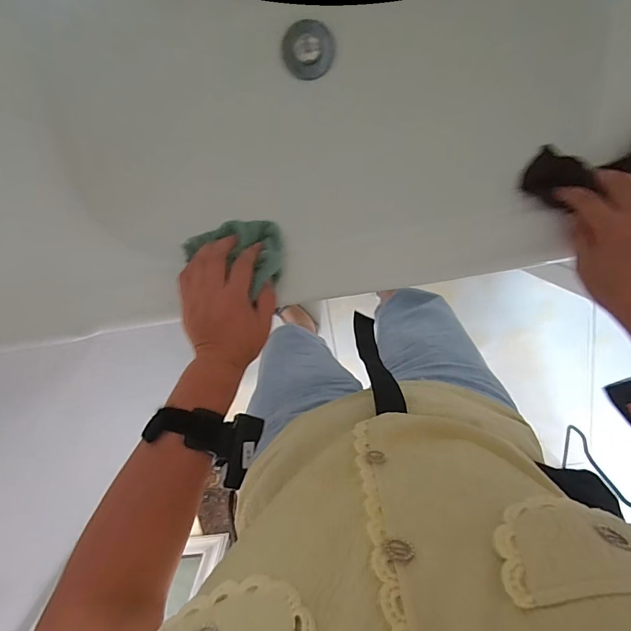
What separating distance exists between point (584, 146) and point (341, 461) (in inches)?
15.27

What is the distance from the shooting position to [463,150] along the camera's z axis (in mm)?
486

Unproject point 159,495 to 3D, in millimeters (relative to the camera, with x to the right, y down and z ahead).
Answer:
(-123, 143, 323)

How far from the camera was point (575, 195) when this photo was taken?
14.68 inches

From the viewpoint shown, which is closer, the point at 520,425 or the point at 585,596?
the point at 585,596

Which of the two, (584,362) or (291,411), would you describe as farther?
(584,362)

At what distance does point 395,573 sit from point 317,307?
44.47 inches

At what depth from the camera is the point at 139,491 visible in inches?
12.63

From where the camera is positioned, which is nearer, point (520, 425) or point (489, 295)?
point (520, 425)

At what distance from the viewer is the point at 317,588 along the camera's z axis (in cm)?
19.6

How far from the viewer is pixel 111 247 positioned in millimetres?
480

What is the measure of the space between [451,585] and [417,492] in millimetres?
56

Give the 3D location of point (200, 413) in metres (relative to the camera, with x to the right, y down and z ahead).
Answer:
(-0.107, 0.091, 0.381)

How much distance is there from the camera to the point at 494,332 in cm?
132.9

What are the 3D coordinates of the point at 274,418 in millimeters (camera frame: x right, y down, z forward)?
(-52, 130, 516)

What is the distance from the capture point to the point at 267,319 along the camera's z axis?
16.18 inches

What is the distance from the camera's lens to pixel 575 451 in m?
1.174

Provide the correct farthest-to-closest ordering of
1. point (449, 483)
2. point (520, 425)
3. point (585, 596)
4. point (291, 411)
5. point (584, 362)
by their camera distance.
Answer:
1. point (584, 362)
2. point (291, 411)
3. point (520, 425)
4. point (449, 483)
5. point (585, 596)

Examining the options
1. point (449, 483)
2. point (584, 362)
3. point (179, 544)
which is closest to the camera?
point (449, 483)

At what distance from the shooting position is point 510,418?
463 millimetres

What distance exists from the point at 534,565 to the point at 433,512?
52mm

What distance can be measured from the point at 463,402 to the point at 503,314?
37.27 inches

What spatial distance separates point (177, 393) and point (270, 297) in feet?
0.417
